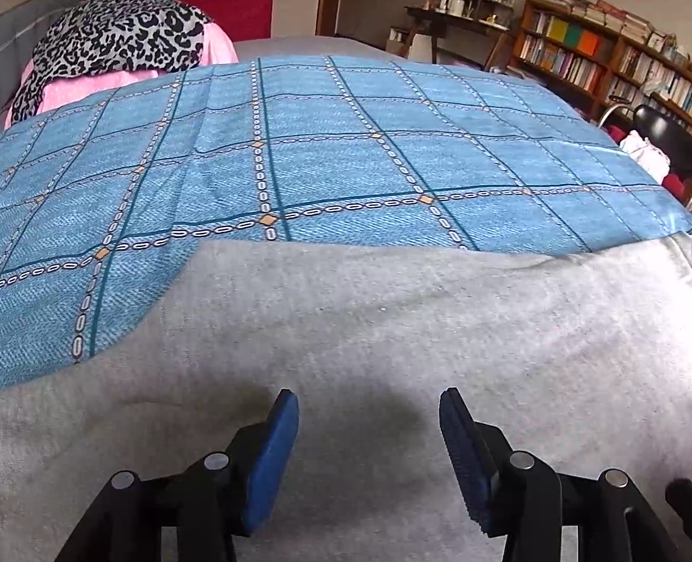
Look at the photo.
Input: Distance of the light grey knitted cotton pants located at column 373, row 332 from the lens?
(1) 161 millimeters
(2) 75 millimeters
(3) 16 millimeters
(4) 35 millimeters
Output: (1) 161 millimeters
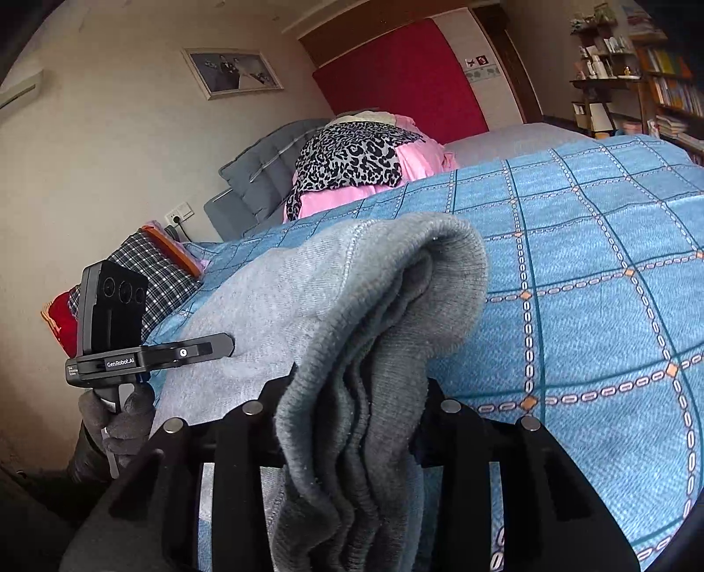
Input: Distance of the spot at column 466, row 371 from the lens?
(1) 90 millimeters
(2) 59 millimeters
(3) 138 millimeters
(4) 210 millimeters
Output: (4) 210 millimeters
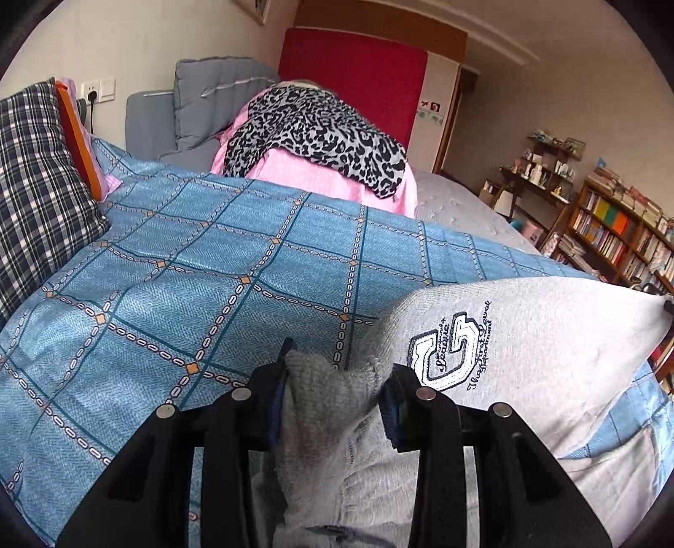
Input: Distance of the spot at column 376, row 76 from the lens?
(1) 1295 millimeters
(2) 2554 millimeters
Output: (2) 2554 millimeters
